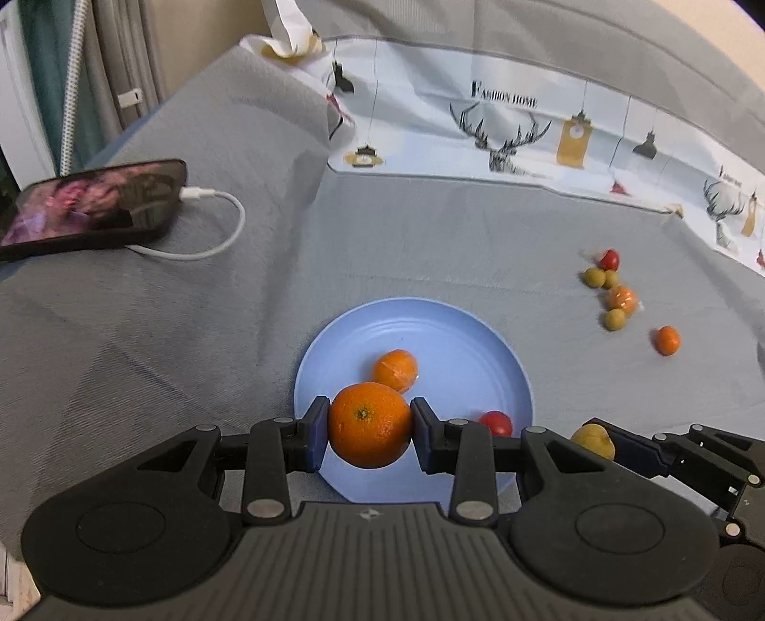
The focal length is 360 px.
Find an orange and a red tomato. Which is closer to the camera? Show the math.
Orange: at (370, 419), depth: about 12.6 cm
Red tomato: at (495, 417), depth: about 26.7 cm
Comparison: 12.6 < 26.7
Answer: orange
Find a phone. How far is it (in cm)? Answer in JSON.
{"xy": [118, 206], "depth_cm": 17.3}
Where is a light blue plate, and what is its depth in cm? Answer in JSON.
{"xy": [471, 374], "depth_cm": 31.0}
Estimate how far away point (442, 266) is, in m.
0.399
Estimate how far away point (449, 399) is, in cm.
29.7
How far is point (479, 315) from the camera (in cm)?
36.3
